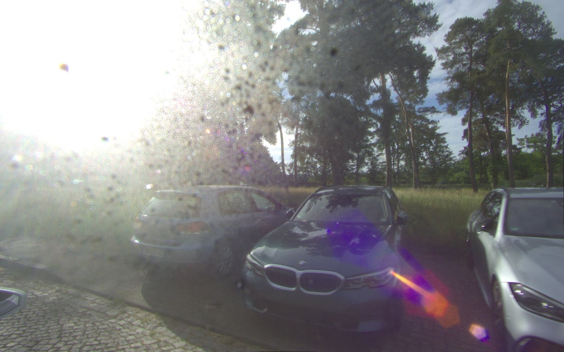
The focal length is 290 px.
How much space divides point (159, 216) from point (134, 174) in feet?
188

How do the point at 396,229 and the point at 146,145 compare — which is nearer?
the point at 396,229

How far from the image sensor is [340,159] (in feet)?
37.8

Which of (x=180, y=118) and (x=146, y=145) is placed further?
(x=146, y=145)

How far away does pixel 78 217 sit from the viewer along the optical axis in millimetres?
7974

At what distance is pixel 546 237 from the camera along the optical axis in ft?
10.0

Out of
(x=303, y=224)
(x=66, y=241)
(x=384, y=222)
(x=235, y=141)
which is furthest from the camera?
(x=235, y=141)

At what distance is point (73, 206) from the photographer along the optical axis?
28.1ft

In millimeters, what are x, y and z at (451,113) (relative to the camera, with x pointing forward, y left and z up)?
(35241, -20726, 7987)

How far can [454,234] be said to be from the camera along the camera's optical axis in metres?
5.93

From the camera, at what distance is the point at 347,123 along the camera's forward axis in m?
9.16

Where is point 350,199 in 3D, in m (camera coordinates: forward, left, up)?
(4.66, -1.10, -0.28)

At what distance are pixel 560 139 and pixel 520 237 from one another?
46403 mm

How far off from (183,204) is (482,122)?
152ft

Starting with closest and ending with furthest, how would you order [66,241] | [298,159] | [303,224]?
[303,224] → [66,241] → [298,159]

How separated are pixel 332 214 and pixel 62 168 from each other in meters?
67.7

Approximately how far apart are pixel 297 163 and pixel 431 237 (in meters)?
48.8

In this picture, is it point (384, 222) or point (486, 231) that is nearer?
point (486, 231)

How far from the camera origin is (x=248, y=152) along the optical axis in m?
25.7

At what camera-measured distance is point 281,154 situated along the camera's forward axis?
39.2m

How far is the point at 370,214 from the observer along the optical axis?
4297 mm

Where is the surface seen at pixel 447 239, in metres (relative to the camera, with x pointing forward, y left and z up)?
(6.05, -3.47, -1.17)

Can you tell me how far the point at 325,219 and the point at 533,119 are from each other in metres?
42.2
